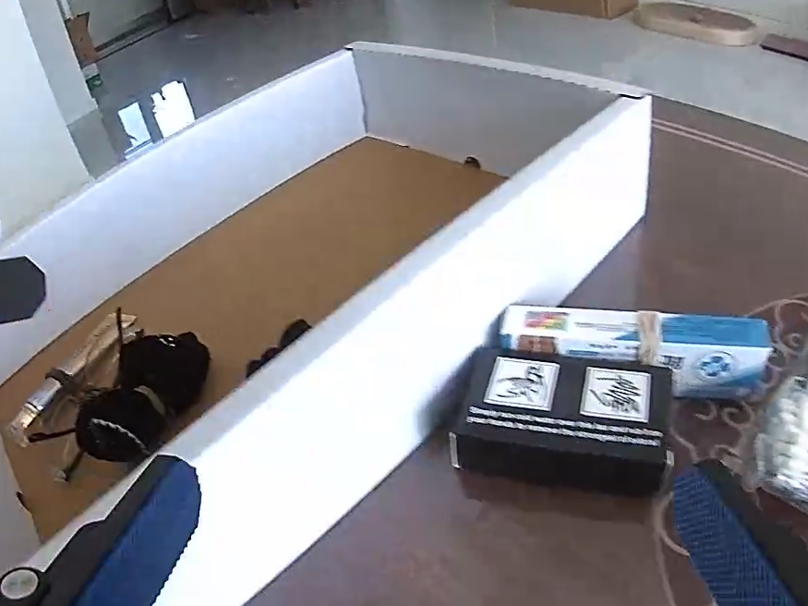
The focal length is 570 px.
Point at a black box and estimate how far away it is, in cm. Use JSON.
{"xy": [548, 420], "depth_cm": 26.1}
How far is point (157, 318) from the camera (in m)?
0.417
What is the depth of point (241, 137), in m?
0.482
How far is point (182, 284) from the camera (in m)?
0.443
